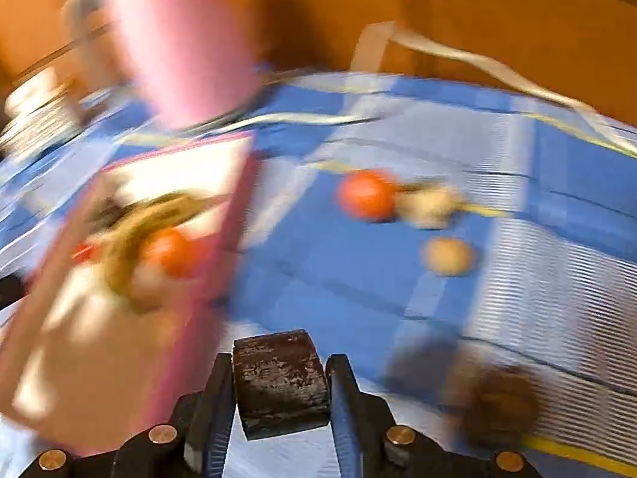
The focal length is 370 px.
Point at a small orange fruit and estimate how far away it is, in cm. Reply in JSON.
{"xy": [366, 194], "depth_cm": 24.8}
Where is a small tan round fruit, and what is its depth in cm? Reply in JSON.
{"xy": [446, 256], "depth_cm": 21.1}
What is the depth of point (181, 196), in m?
0.309
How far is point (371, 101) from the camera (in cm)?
38.1
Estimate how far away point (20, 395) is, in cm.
23.7
